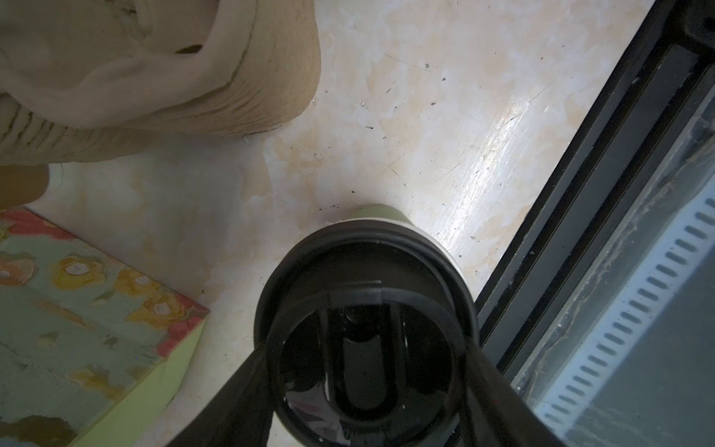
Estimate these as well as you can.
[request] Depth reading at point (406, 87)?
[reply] Roughly 192 millimeters.
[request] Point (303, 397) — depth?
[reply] I'd estimate 86 millimeters.
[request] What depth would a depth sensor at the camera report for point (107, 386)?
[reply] Somewhere near 158 millimeters.
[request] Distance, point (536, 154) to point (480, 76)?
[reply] About 71 millimeters.
